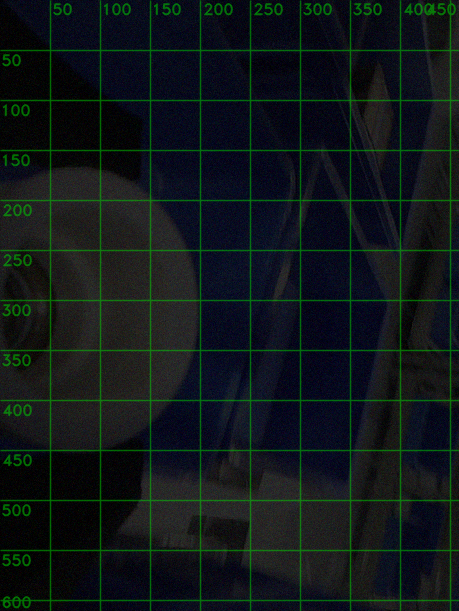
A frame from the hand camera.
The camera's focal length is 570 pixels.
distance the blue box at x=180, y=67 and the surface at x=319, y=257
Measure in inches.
I'd say 18.3 inches.
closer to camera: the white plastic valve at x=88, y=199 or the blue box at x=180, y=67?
The white plastic valve is closer to the camera.
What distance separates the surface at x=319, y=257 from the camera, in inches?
Approximately 34.2 inches.
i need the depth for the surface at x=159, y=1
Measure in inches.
I'd say 15.6 inches.
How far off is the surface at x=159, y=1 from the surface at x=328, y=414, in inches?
The distance is about 27.2 inches.
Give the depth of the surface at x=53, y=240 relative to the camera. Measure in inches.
I'd estimate 4.2 inches.
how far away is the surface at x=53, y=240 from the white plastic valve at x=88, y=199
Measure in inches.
About 0.6 inches apart.
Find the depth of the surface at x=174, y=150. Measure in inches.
It's roughly 23.2 inches from the lens.
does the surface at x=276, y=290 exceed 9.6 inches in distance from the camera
Yes
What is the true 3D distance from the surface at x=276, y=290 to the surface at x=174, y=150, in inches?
The distance is about 7.1 inches.
